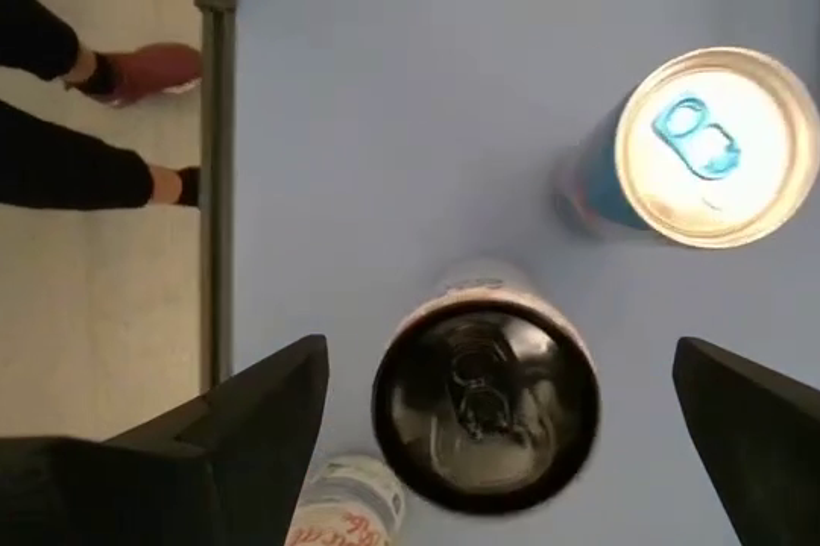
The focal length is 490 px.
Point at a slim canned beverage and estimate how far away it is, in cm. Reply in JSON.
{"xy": [693, 167], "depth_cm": 12.2}
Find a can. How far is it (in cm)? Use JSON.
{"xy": [350, 514], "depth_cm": 22.2}
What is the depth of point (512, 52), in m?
0.250
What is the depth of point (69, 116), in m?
1.065
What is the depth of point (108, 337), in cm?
110.9
